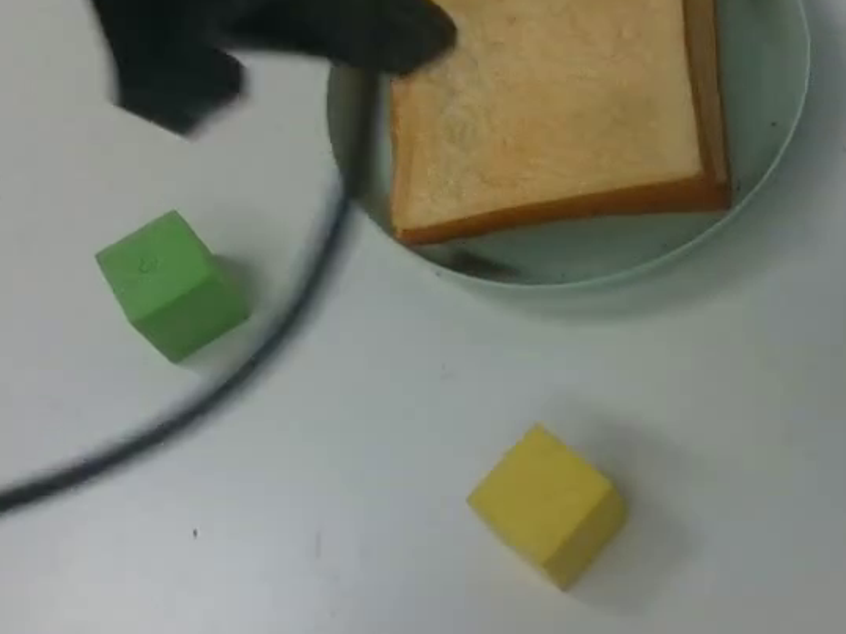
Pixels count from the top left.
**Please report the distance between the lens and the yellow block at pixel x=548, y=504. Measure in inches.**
18 in

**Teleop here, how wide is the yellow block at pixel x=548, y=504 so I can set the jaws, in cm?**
4 cm

